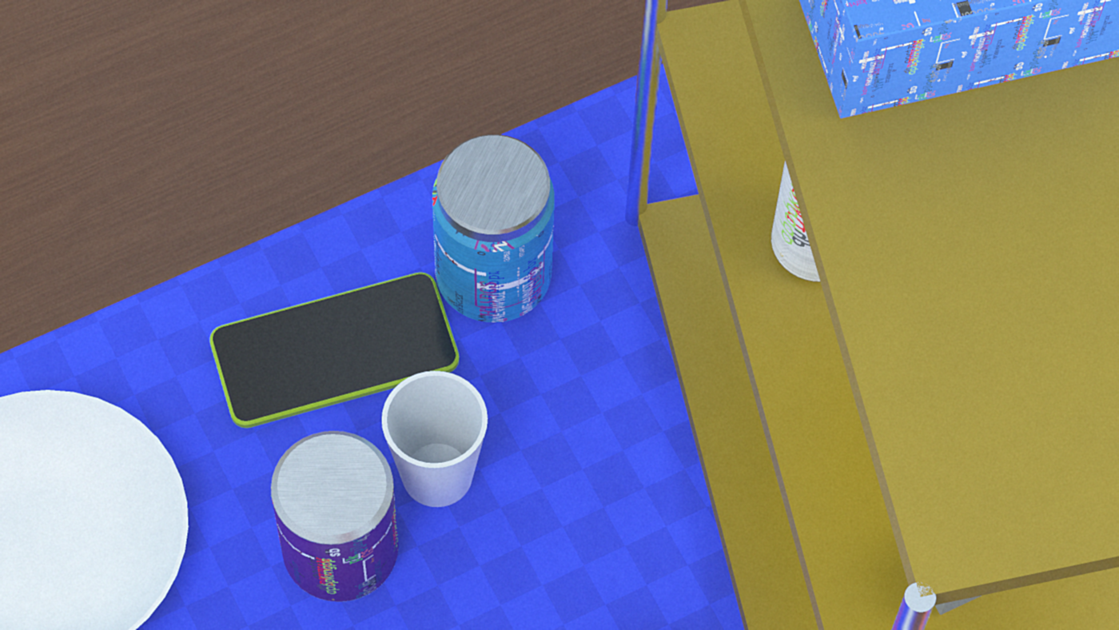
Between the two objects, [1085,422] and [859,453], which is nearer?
[1085,422]

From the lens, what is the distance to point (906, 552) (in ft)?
4.371

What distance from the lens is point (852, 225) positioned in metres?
1.403

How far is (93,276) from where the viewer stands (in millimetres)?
2748

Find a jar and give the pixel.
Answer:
[493, 228]

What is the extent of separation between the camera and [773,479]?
1.877 m

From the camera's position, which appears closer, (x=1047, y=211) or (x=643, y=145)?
(x=1047, y=211)

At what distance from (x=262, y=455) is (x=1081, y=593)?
570 millimetres

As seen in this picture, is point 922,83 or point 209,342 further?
point 209,342

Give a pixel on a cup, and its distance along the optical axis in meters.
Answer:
[435, 435], 1.887 meters

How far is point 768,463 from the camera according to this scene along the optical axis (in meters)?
1.882

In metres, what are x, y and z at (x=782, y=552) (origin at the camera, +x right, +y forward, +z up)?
(0.141, 1.856, -0.150)

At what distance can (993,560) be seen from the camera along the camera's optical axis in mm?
1331

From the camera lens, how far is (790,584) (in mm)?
1846

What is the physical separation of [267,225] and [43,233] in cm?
21.1

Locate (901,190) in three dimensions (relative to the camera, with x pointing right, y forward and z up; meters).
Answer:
(0.165, 1.412, 0.060)

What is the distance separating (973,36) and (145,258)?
1.492 metres

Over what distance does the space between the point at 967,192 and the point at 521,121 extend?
1441 mm

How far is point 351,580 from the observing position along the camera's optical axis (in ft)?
5.961
